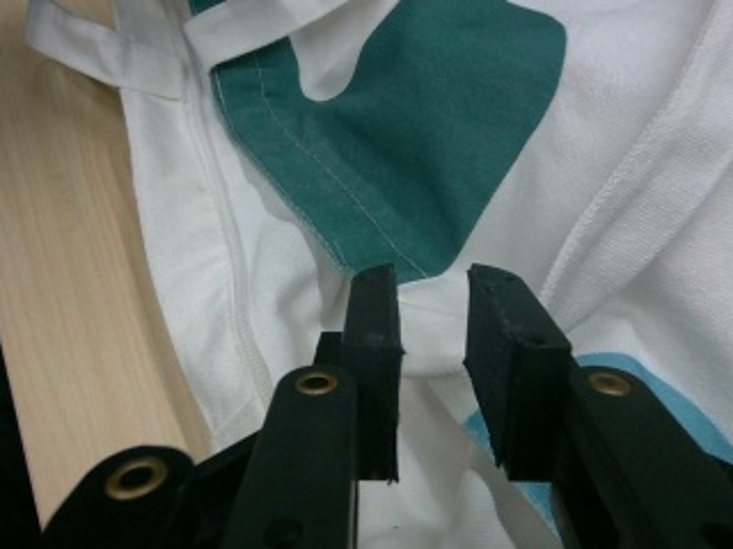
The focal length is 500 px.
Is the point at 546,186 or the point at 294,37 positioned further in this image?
the point at 294,37

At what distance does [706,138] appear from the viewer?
0.388 ft

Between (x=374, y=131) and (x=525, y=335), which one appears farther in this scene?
(x=374, y=131)

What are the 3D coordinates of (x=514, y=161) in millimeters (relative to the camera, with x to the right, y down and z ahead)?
(47, -36, 156)

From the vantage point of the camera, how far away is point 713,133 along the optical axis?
11.8cm

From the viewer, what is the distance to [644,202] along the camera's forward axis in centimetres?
12.1

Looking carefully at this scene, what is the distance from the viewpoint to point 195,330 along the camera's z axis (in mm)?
168

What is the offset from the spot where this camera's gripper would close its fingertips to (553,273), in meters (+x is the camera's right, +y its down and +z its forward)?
(0.034, -0.007, 0.014)

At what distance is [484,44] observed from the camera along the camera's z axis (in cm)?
16.7

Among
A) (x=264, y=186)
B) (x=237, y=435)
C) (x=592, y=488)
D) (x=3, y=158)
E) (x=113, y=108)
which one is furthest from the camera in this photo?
(x=113, y=108)

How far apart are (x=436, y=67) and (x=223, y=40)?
127 millimetres

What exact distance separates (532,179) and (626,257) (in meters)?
0.040

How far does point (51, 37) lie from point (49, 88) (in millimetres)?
40

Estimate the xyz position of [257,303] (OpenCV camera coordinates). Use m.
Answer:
(-0.035, 0.009, 0.164)

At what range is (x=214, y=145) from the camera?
0.222 metres

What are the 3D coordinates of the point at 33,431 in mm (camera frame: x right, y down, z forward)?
(-114, 54, 175)

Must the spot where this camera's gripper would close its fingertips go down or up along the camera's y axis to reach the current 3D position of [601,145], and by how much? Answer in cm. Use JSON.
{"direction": "up", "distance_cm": 4.3}

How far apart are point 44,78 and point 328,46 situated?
6.08 inches

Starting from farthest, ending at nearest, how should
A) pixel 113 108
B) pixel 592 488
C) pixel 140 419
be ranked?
pixel 113 108 → pixel 140 419 → pixel 592 488

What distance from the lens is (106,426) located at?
0.577 ft

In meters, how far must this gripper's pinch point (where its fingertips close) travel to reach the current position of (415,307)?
0.047

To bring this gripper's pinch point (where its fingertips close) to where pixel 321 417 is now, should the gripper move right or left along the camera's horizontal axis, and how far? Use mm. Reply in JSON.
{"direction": "left", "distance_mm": 20}

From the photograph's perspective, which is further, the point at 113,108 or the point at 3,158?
the point at 113,108

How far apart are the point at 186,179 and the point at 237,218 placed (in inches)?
1.17

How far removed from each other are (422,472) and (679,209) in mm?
106

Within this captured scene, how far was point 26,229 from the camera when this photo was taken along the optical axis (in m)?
0.219

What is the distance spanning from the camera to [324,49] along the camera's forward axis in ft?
0.836
